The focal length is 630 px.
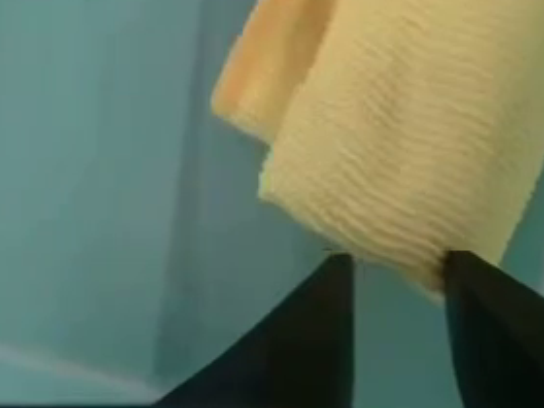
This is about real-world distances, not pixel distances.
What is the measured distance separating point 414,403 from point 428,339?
0.014 meters

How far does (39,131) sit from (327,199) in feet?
0.261

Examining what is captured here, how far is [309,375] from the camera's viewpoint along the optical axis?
6.5 centimetres

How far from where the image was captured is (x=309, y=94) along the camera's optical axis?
0.338 feet

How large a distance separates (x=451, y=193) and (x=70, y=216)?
88 millimetres

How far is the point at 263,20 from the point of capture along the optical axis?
0.114 metres

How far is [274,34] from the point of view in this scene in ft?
0.373

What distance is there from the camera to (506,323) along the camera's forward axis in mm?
75

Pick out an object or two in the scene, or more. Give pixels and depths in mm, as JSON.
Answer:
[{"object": "yellow towel", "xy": [440, 47], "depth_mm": 99}]

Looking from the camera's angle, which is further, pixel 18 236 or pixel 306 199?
pixel 18 236

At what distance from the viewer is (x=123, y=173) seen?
0.480 ft

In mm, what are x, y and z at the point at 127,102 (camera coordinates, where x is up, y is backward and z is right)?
(23, -147, -33)

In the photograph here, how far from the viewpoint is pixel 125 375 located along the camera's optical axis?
0.145m

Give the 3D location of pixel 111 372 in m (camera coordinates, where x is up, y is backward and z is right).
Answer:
(-0.037, -0.146, -0.035)

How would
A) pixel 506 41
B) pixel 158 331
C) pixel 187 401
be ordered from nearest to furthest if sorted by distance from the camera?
pixel 187 401
pixel 506 41
pixel 158 331

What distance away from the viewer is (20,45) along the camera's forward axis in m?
0.150

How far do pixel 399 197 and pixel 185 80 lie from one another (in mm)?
66

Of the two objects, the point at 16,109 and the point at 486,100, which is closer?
the point at 486,100
